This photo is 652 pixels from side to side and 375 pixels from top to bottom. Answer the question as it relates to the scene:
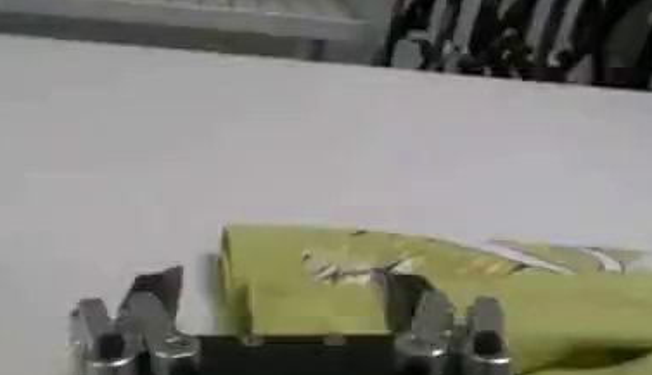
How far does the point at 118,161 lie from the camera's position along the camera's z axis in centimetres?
36.0

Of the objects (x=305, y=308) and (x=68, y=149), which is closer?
(x=305, y=308)

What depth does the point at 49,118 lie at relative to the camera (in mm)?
392

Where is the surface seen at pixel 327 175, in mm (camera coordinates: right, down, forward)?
(0, -9, 397)

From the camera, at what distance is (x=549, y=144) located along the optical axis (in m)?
0.52

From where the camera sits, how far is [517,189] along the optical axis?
43.3 centimetres

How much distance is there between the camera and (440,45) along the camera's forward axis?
121.8 cm

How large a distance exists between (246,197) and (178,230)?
0.181ft

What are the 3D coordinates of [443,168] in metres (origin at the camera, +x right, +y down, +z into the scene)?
(0.085, -0.015, 0.439)

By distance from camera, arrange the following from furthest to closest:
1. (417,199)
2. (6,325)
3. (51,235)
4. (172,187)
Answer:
(417,199)
(172,187)
(51,235)
(6,325)

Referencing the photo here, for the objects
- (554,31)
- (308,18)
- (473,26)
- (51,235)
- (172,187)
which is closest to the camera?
(51,235)

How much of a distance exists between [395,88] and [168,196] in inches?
12.24

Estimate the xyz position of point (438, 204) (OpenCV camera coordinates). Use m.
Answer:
(0.072, 0.011, 0.390)

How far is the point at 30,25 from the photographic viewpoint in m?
1.20

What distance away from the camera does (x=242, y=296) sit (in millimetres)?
259

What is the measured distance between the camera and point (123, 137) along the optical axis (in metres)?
0.39

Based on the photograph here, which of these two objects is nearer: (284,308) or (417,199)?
(284,308)

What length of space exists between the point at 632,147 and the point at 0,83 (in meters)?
0.55

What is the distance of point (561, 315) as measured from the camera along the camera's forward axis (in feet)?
0.93

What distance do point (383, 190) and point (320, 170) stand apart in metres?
0.04

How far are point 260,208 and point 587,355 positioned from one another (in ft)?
0.59

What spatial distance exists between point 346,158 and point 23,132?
9.04 inches

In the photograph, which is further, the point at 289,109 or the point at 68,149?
the point at 289,109
